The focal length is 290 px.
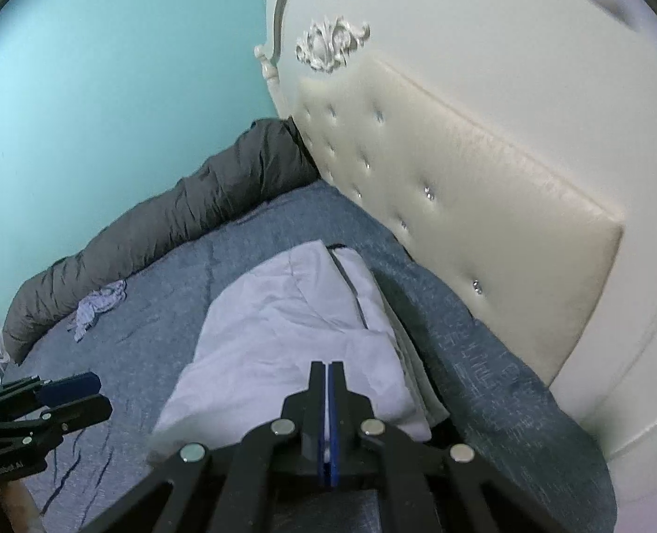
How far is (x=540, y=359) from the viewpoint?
24.2cm

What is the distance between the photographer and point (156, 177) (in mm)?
1050

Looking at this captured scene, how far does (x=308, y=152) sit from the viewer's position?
0.87 metres

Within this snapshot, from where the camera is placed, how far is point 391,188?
45.1cm

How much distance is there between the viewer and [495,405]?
229 mm

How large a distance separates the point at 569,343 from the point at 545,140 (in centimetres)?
18.7

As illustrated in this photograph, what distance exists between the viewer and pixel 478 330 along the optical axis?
31.2 centimetres

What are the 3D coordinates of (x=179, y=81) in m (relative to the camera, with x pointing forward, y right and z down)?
(0.885, -0.590, -0.780)

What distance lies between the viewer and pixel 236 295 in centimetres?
38.5

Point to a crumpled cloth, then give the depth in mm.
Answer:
[96,306], 765 mm

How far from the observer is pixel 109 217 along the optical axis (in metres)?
1.03

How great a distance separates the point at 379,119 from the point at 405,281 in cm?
24.6

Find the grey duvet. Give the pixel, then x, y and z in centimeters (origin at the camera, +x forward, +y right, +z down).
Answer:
(176, 215), at (85.8, -50.0, -18.1)

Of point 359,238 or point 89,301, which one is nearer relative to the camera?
point 359,238

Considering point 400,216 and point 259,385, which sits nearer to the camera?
point 259,385

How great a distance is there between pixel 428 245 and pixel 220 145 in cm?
102.5

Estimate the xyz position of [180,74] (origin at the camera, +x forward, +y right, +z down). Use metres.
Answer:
(0.871, -0.585, -0.807)

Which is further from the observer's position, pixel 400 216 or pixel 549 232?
pixel 400 216

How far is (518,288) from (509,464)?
17.2 cm
